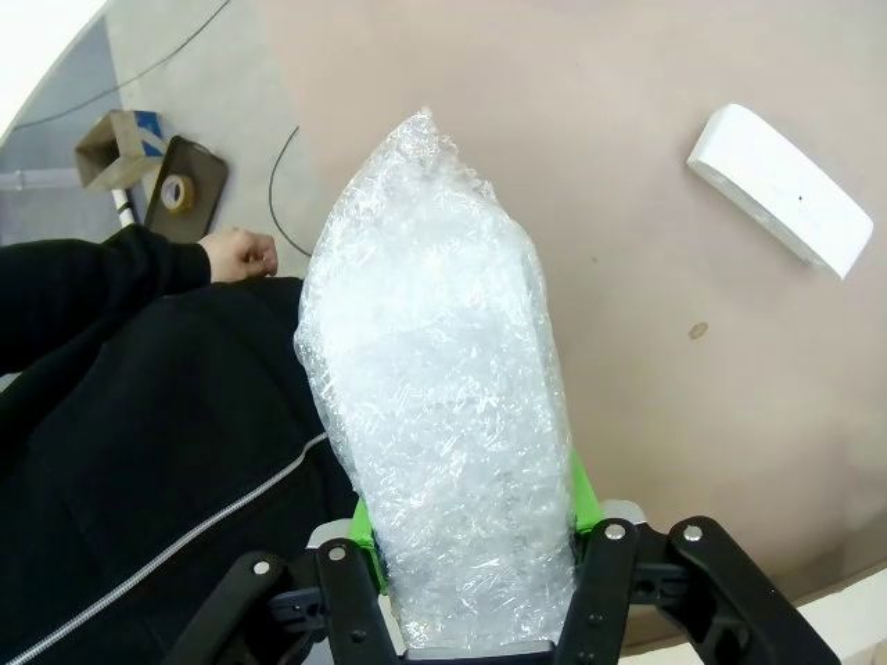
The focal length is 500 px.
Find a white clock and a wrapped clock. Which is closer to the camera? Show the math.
White clock: at (779, 187), depth ≈ 25.1 cm
Wrapped clock: at (437, 416), depth ≈ 10.4 cm
Depths: 10.4 < 25.1
Closer to the camera: wrapped clock
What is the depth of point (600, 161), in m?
0.341
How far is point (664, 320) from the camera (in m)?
0.359
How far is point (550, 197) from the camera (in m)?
0.357
